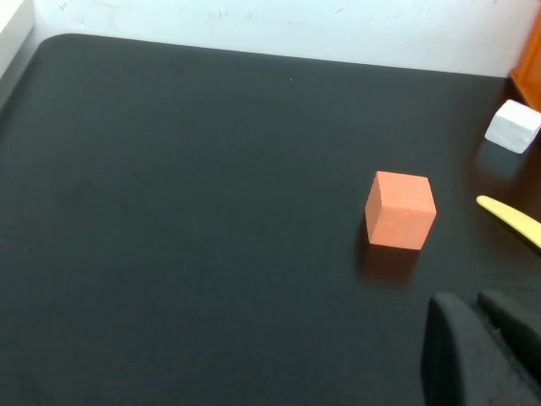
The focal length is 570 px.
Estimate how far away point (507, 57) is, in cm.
61.4
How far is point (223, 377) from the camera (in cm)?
31.5
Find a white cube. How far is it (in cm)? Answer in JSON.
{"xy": [515, 124], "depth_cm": 50.2}
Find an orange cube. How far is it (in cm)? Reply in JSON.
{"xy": [399, 210], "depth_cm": 38.2}
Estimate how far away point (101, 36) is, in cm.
61.1
